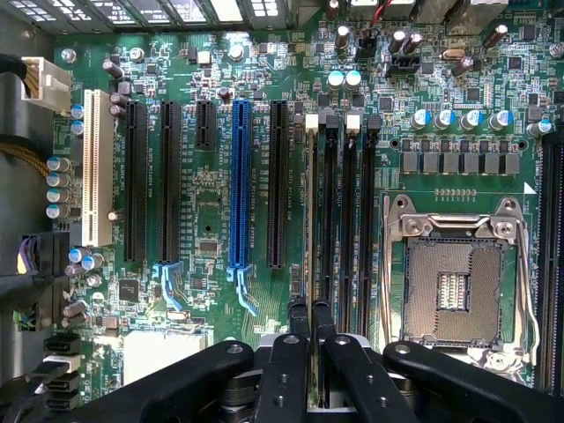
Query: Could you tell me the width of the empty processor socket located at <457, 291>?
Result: 4.8 centimetres
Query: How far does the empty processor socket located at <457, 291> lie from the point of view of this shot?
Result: 18.6 centimetres
